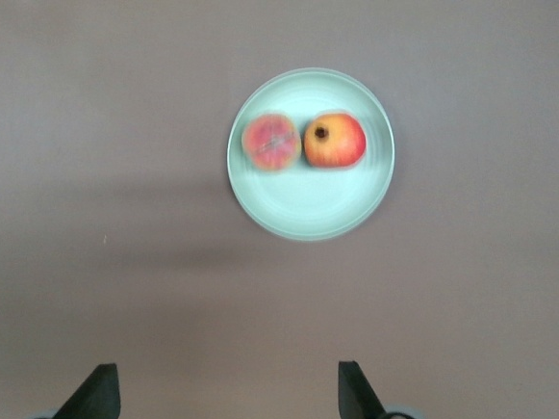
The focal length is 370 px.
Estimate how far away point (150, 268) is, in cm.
58.7
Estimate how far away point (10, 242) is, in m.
0.60
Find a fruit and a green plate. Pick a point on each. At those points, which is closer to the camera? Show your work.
Fruit: at (271, 137), depth ~ 45.1 cm
Green plate: at (303, 202), depth ~ 53.9 cm
Depths: 45.1 < 53.9
Answer: fruit
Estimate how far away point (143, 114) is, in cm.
53.1
